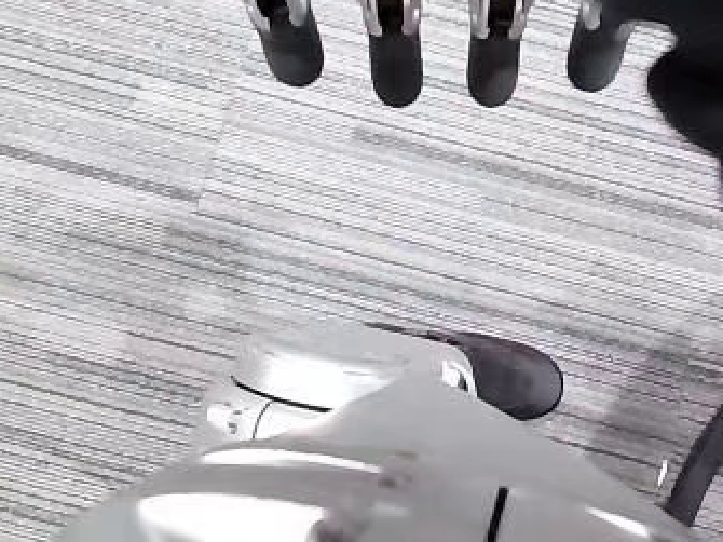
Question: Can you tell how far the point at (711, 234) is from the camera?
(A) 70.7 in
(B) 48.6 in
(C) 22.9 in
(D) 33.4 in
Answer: (C) 22.9 in

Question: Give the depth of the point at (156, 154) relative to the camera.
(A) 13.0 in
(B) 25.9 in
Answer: (B) 25.9 in

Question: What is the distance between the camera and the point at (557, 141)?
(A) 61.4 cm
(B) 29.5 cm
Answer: (A) 61.4 cm

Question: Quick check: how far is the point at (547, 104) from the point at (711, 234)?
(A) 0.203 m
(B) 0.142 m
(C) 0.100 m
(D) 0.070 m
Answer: (A) 0.203 m

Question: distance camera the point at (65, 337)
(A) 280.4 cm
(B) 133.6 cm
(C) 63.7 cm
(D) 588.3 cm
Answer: (C) 63.7 cm

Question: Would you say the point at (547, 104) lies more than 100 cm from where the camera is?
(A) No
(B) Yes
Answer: (A) No

